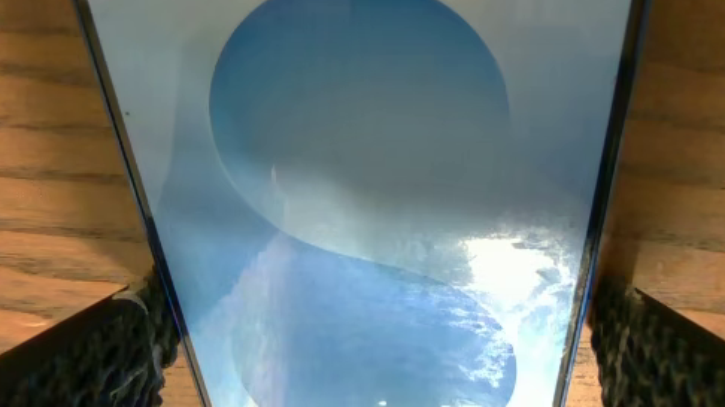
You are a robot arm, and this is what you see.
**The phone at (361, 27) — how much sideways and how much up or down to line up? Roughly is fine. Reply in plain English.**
Move 3 mm to the left and 56 mm up.

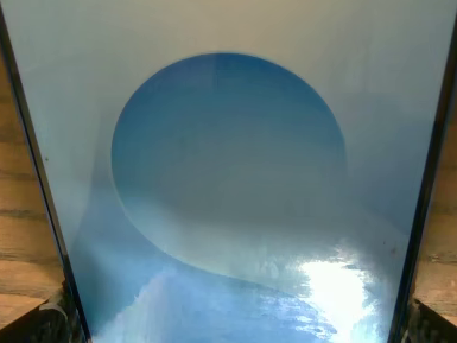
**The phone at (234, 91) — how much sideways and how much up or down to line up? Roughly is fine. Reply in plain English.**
Move 0 mm to the left and 56 mm up.

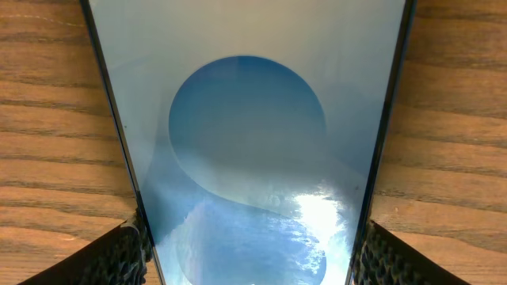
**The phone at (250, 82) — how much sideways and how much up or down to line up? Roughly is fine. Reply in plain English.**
Move 0 mm to the left and 56 mm up.

